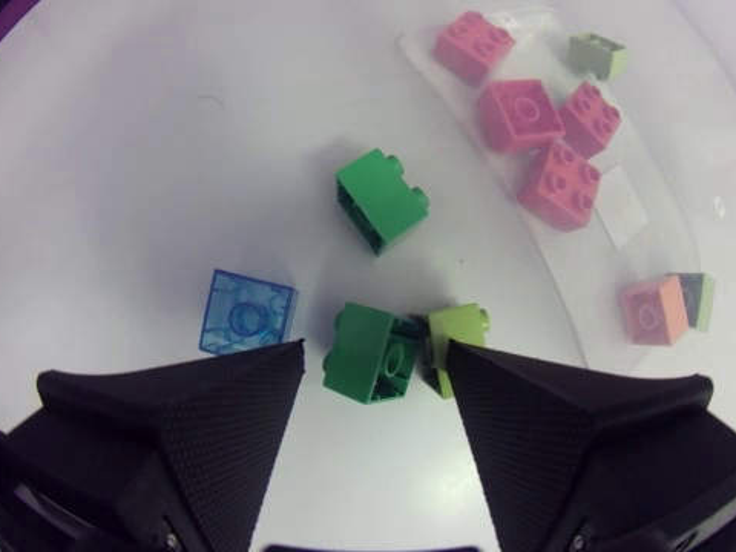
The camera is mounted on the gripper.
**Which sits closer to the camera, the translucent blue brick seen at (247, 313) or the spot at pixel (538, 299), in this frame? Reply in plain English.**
It looks like the translucent blue brick seen at (247, 313) is nearer.

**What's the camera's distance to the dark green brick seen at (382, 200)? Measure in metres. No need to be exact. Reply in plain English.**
0.12 m from the camera.

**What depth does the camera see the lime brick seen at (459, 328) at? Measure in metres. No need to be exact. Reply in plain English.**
About 0.12 m.

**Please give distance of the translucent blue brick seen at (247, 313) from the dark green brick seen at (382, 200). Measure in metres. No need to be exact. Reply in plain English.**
Straight line: 0.06 m.

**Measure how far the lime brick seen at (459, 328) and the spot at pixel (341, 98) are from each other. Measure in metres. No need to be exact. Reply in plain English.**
The distance is about 0.12 m.

